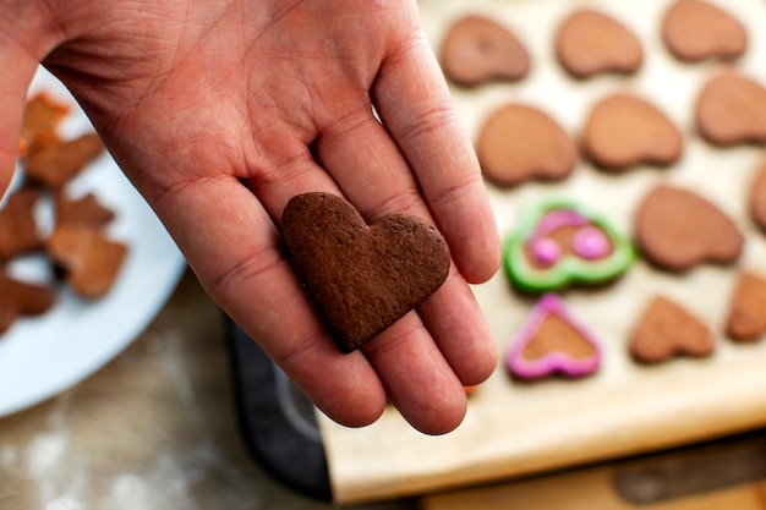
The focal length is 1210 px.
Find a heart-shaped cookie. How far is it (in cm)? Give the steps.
Position in the image: (361, 264)
Endpoints: (282, 228), (428, 295)
Size in the image = √((428 - 282)² + (295 - 228)²) = 161 px
Real size ≈ 4.7 cm
Depth = focal length × real size / size in the image = 1210 × 4.7 / 161 = 35.3 cm
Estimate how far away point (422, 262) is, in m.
0.353
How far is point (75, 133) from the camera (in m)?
0.489
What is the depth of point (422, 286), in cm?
35.2
